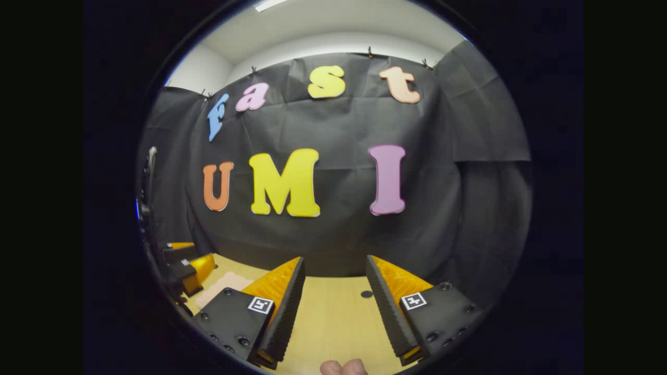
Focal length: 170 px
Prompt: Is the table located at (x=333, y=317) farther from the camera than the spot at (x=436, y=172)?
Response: No.

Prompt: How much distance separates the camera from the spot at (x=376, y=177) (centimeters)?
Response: About 68.7 centimeters.

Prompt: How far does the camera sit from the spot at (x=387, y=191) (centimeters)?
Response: About 68.9 centimeters.

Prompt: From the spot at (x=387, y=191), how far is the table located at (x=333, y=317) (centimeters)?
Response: About 63.1 centimeters.

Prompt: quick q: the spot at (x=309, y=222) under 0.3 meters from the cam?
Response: No.

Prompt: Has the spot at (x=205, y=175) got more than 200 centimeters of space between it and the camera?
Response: No.

